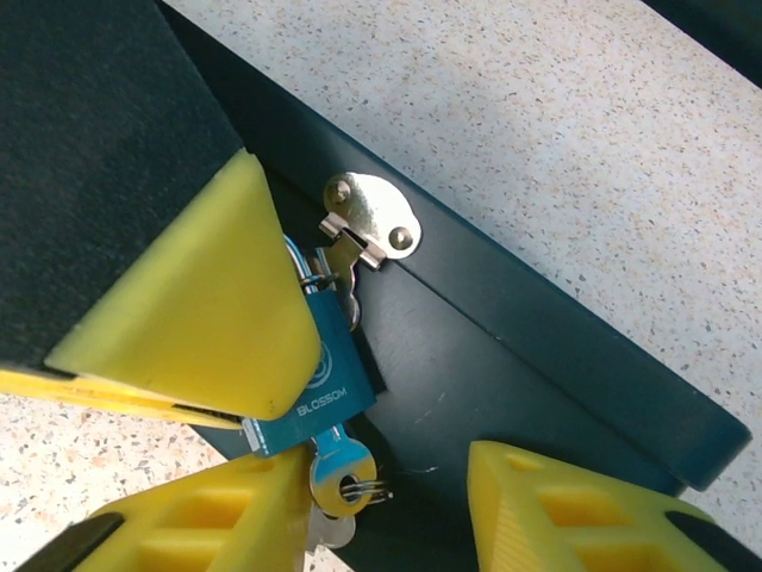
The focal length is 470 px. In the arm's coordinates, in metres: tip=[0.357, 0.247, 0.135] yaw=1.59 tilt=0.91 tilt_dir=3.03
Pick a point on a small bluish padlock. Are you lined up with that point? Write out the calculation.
Small bluish padlock: pixel (337, 393)
Spot straight below the gripper: (386, 465)
Error right in the picture ≈ -0.012 m
Error up in the picture ≈ 0.011 m
Picture right, in the arm's axes = (cos(yaw), sin(yaw)) = (cos(1.59), sin(1.59)) = (-0.019, 1.000)
Picture up, in the arm's axes = (-sin(yaw), cos(yaw)) = (-1.000, -0.019)
Move = error right * picture right + error up * picture up = -0.012 * (-0.019, 1.000) + 0.011 * (-1.000, -0.019) = (-0.011, -0.012) m
Target = tip + move = (0.357, 0.247) + (-0.011, -0.012) = (0.346, 0.235) m
Distance to move = sqrt((-0.011)^2 + (-0.012)^2) = 0.016 m
Lined up (within 0.02 m)? 0.016 < 0.02, so yes
